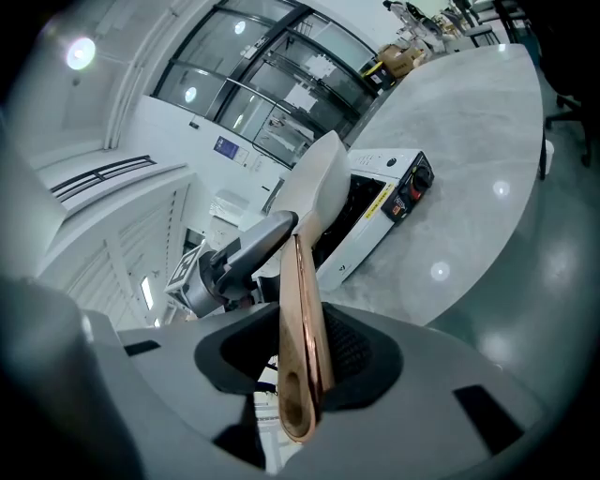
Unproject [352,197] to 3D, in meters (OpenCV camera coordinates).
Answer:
(0.104, -0.078, 0.274)

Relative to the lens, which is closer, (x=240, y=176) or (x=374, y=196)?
(x=374, y=196)

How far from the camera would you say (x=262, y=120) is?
6.922 feet

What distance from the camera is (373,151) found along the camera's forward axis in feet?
0.906

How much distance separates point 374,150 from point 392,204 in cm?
16.3

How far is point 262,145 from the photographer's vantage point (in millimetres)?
2245

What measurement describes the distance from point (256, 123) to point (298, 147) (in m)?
0.971

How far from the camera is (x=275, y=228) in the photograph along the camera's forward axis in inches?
4.95

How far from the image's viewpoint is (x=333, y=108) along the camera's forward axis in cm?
213.0

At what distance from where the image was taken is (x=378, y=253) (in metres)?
0.254

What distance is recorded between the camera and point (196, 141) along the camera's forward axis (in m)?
1.912

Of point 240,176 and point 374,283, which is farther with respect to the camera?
point 240,176

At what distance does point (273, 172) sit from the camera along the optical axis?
2.464 metres

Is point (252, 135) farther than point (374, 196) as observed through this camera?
Yes

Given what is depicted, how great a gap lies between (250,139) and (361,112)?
225.1 centimetres

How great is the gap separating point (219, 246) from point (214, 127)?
223.8cm

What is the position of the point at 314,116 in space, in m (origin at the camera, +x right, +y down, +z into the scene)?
(0.255, -2.232, 2.196)
